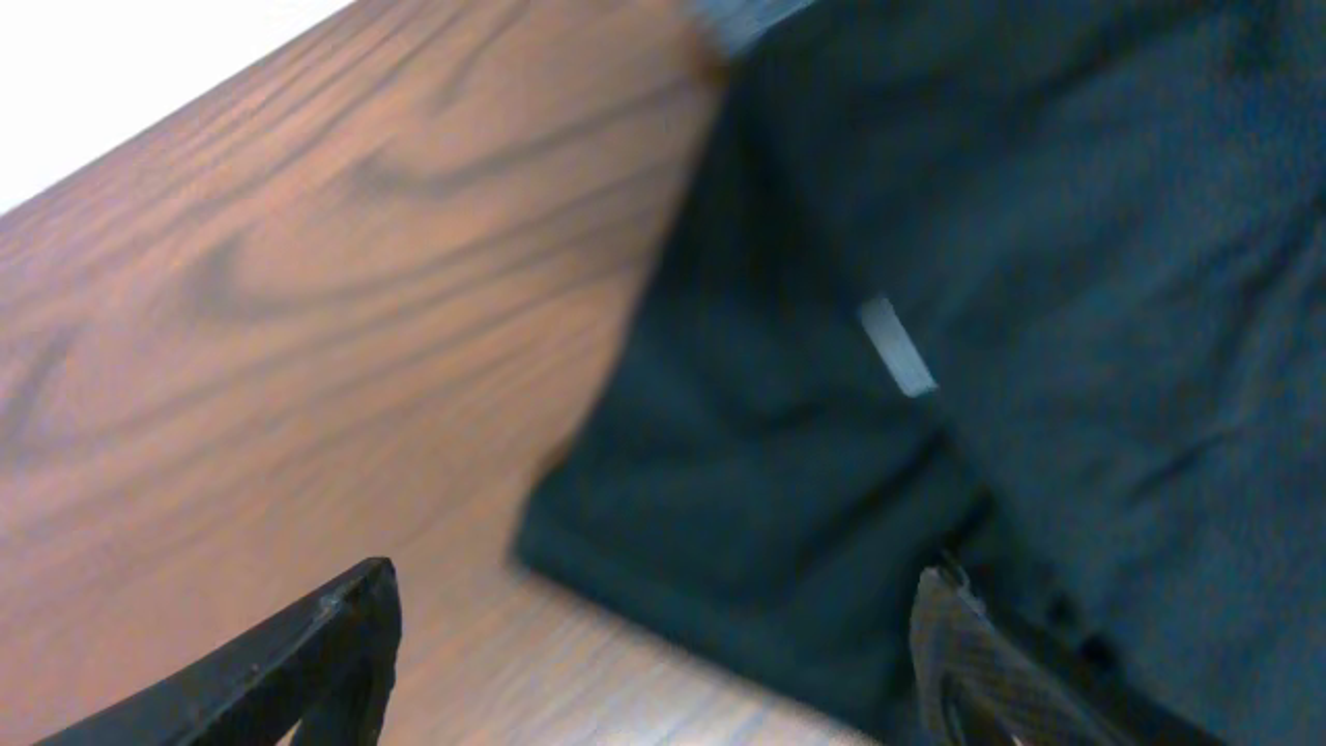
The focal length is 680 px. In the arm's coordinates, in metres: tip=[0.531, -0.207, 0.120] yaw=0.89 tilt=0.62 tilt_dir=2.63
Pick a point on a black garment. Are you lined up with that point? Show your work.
Black garment: at (1024, 166)
Where the gripper would land if lowered vertically: (704, 548)
Error right in the image ≈ 0.098 m
Error up in the image ≈ 0.113 m
Image right, in the arm's axes = (cos(yaw), sin(yaw)) = (cos(0.89), sin(0.89)) = (0.629, 0.777)
Image up, in the arm's axes = (-sin(yaw), cos(yaw)) = (-0.777, 0.629)
Move = error right × image right + error up × image up = 0.098 × (0.629, 0.777) + 0.113 × (-0.777, 0.629) = (-0.026, 0.147) m
Target = tip + move = (0.531, -0.207) + (-0.026, 0.147) = (0.505, -0.060) m
Length of the move = √((-0.026)² + 0.147²) = 0.149 m
Lined up (within 0.02 m)? 0.149 ≥ 0.02, so no
